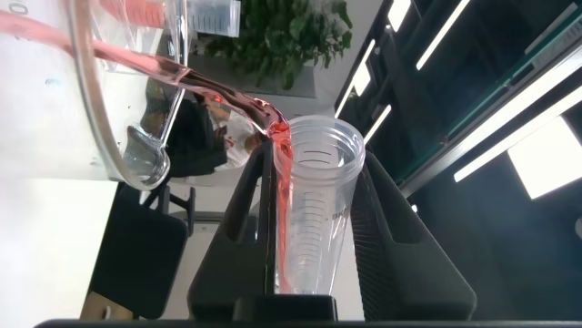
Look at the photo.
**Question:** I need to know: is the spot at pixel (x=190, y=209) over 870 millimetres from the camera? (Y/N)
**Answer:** Y.

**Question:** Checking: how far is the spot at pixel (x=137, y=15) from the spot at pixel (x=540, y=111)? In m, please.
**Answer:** 3.423 metres

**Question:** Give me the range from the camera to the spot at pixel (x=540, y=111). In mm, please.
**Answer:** Approximately 2646 millimetres.

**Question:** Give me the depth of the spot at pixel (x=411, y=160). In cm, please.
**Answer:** 439.9 centimetres or so.

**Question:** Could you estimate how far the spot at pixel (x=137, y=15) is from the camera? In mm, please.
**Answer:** Approximately 250 millimetres.

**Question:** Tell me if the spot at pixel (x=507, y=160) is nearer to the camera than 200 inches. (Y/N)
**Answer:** Y.

